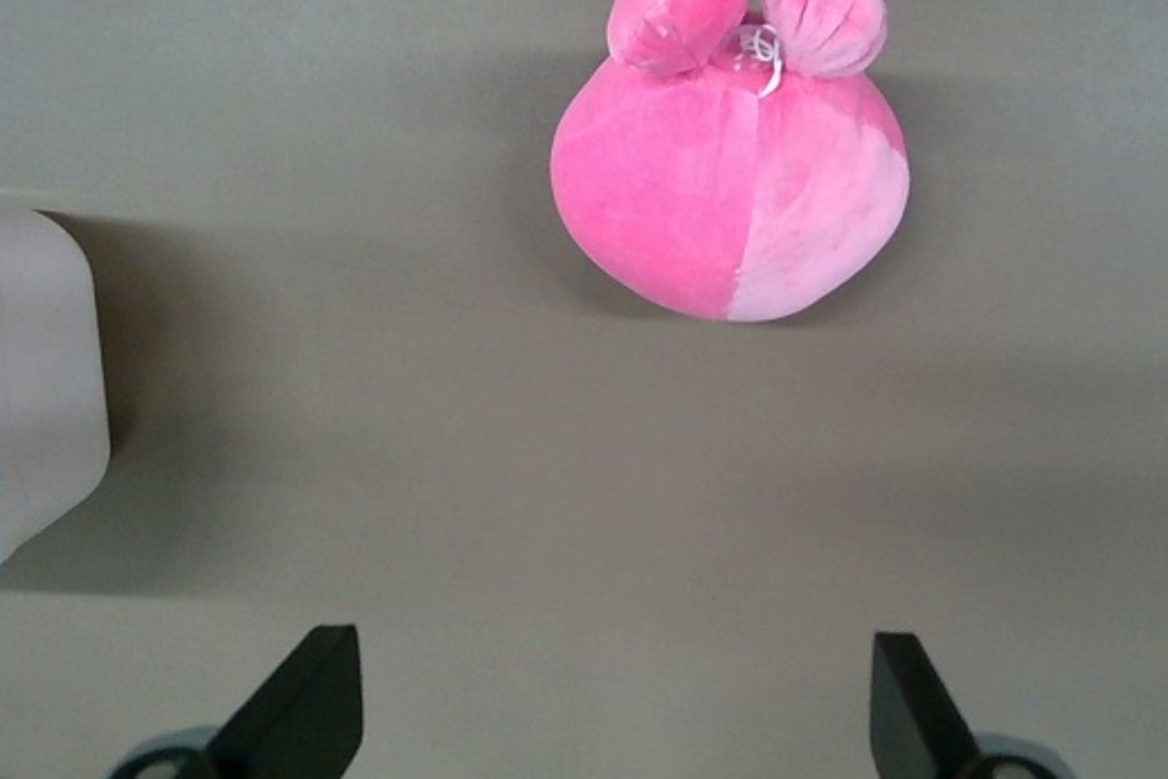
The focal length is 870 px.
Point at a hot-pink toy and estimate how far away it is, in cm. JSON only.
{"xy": [730, 158], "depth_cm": 38.7}
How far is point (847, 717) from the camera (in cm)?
60.5
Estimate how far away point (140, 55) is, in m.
0.515
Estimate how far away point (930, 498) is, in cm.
57.0
